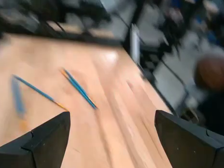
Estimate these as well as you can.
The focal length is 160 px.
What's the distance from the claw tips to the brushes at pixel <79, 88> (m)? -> approx. 0.324 meters
